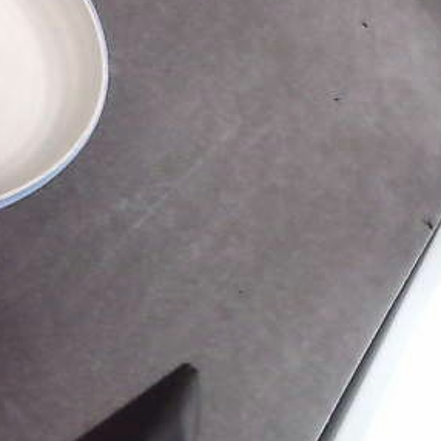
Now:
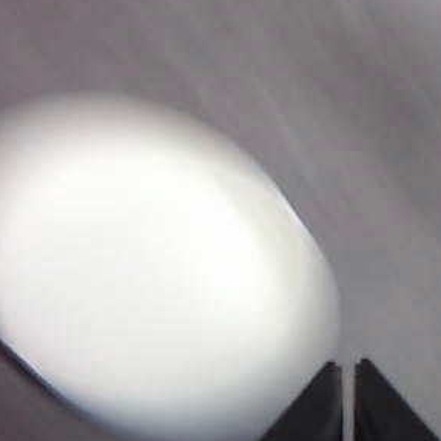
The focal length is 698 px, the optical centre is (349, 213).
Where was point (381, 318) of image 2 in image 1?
[195, 134]
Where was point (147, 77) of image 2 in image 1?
out of view
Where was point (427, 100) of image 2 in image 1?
out of view
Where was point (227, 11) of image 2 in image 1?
out of view
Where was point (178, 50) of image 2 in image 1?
out of view
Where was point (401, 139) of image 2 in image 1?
out of view
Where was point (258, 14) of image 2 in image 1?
out of view
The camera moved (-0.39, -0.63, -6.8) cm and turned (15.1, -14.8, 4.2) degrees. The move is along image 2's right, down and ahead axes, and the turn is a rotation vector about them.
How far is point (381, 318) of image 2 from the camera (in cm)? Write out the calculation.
In image 1: (195, 134)
Lens distortion: small
Without the rotation = (195, 134) rotated by (-15.1, 14.8, -4.2) degrees = (380, 324)
Disparity in y = 324 - 318 = 6 px, too small to triangulate
Depth: about 47.9 cm
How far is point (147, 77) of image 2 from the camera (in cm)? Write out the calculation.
In image 1: out of view, so can't triangulate
Depth: about 55.5 cm
